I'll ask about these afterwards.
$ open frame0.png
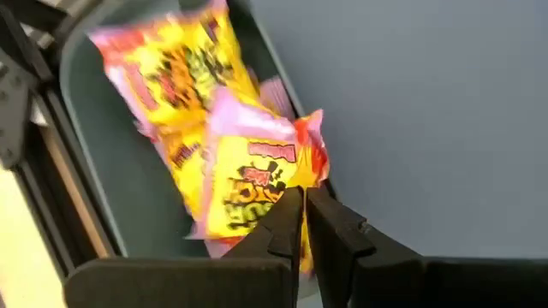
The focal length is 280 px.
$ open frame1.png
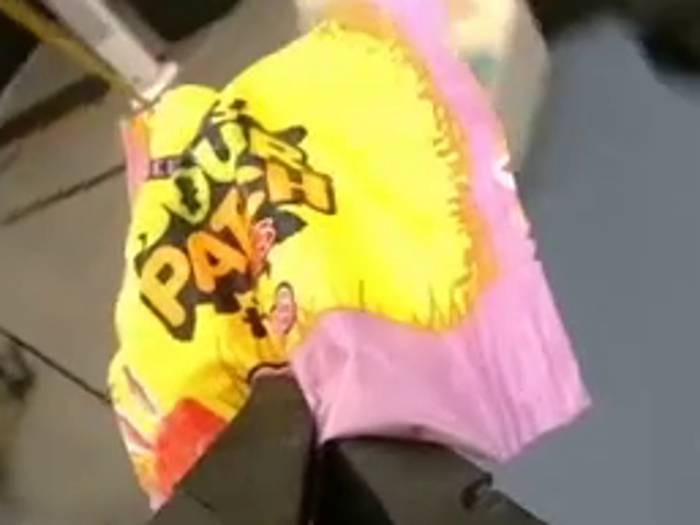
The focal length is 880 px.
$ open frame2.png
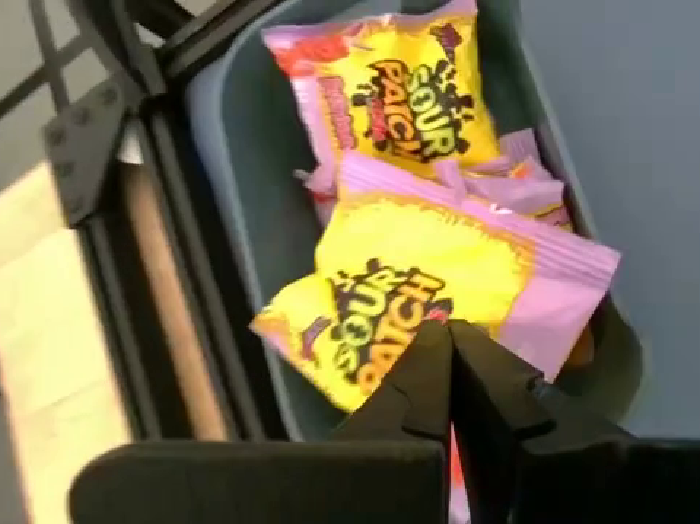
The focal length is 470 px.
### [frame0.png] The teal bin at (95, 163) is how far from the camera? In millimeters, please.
About 135 millimeters.

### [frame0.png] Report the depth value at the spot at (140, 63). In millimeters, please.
About 127 millimeters.

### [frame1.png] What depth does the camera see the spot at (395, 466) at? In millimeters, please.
About 80 millimeters.

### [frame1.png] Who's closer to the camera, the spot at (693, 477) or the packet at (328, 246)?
The packet at (328, 246).

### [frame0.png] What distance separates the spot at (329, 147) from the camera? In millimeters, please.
About 159 millimeters.

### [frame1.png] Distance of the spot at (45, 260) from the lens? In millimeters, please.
About 3561 millimeters.

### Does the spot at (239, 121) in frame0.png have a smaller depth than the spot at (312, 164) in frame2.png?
Yep.

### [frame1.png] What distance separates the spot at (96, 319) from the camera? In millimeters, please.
About 2899 millimeters.

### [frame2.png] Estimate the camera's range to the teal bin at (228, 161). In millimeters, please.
About 160 millimeters.

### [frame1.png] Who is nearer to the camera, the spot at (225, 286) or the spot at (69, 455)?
The spot at (225, 286).

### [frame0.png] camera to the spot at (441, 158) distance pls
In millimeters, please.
About 141 millimeters.

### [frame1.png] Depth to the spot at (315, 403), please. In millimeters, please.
About 95 millimeters.

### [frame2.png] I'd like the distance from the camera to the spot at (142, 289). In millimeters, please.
About 249 millimeters.

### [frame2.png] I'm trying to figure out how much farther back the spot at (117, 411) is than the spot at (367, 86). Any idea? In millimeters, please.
About 108 millimeters.

